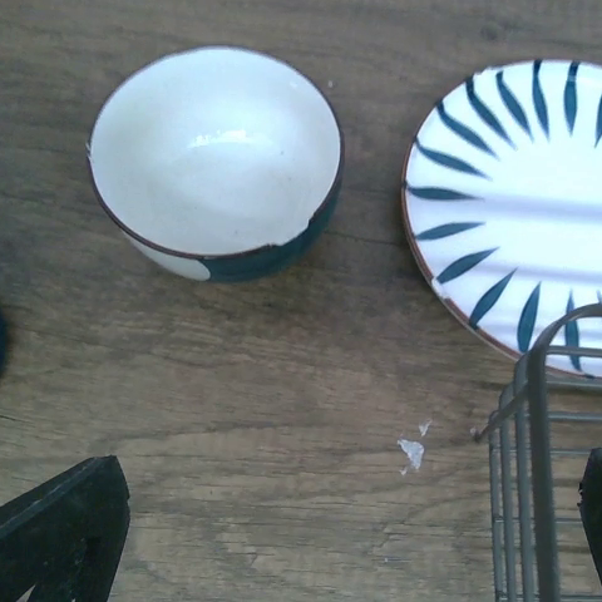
Width-wise, the cream bowl comes in at 11 centimetres.
Seen from the camera, the cream bowl lies at a depth of 27 centimetres.
